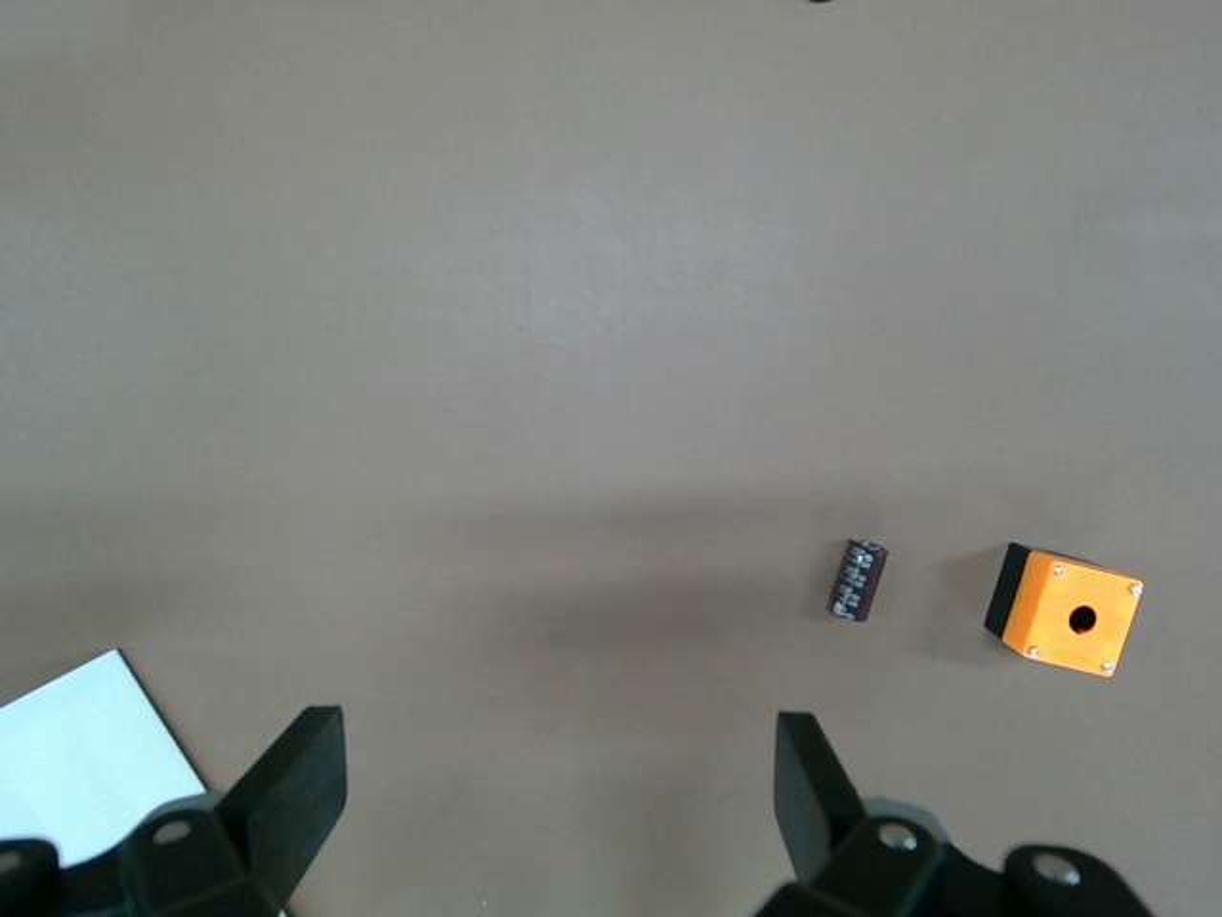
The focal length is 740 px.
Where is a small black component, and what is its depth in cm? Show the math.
Position in the image: (860, 579)
Opposite edges: (844, 619), (870, 541)
Size in pixels = √((870 - 844)² + (619 - 541)²) = 82 px
True size ≈ 6.6 cm
Depth = focal length · true size / size in pixels = 740 · 6.6 / 82 = 59.6 cm
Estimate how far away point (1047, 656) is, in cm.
55.6
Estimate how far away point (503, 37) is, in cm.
56.1
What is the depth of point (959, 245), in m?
0.578
